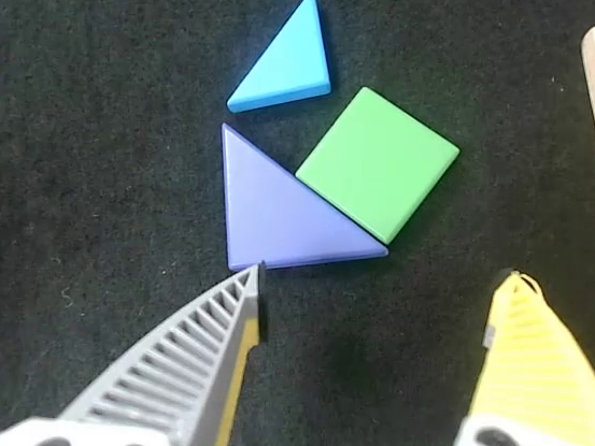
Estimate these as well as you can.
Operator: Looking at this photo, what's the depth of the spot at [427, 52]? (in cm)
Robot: about 15.5 cm
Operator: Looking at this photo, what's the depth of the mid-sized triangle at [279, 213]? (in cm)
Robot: about 14.2 cm
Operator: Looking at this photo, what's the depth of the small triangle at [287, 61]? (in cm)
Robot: about 15.3 cm
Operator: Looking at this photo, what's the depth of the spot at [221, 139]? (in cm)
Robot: about 16.1 cm
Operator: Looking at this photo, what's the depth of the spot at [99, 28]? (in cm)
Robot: about 17.7 cm
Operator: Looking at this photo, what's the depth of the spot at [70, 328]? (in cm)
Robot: about 15.6 cm
